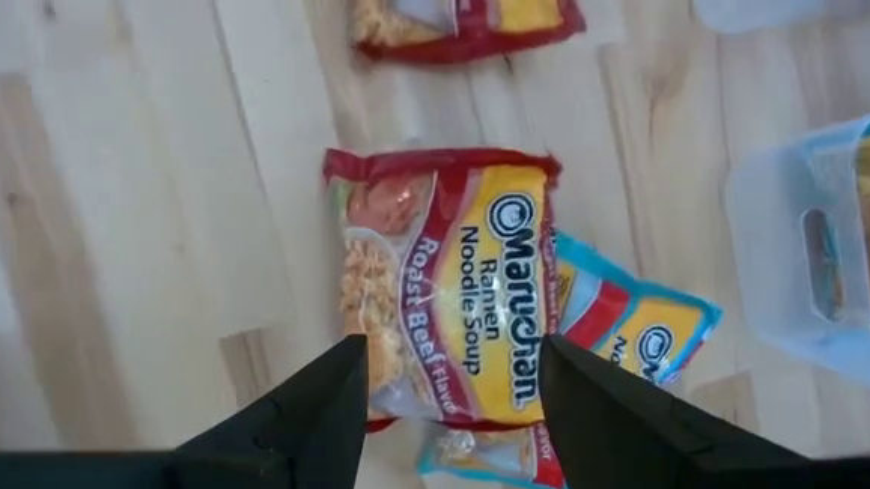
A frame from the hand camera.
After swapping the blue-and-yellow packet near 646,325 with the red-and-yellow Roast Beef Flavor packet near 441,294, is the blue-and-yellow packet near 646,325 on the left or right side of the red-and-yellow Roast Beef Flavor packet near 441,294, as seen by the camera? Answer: Left.
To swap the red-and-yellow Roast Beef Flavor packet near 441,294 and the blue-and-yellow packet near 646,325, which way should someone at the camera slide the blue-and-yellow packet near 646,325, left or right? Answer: Left.
